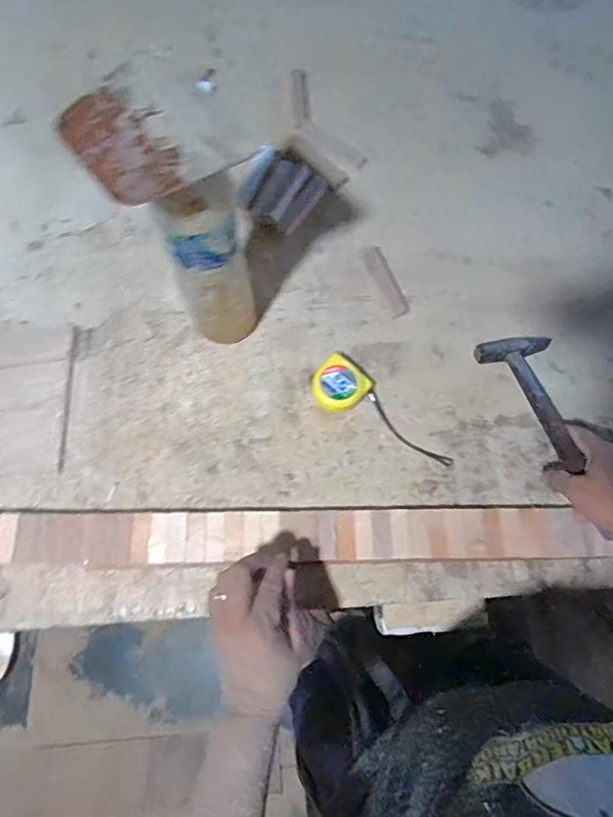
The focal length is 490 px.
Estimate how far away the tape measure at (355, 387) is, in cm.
62.7
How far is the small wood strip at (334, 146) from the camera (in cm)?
77.4
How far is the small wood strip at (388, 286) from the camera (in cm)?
70.3
